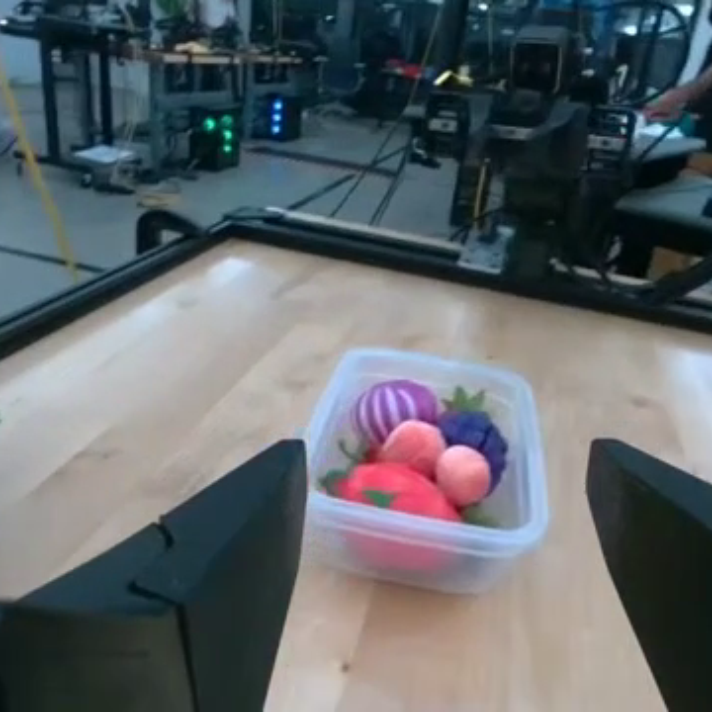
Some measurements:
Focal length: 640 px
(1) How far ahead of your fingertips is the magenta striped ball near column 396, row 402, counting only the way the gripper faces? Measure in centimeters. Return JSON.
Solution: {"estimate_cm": 25.2}
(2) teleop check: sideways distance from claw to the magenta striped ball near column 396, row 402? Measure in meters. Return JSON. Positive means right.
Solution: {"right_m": -0.010}
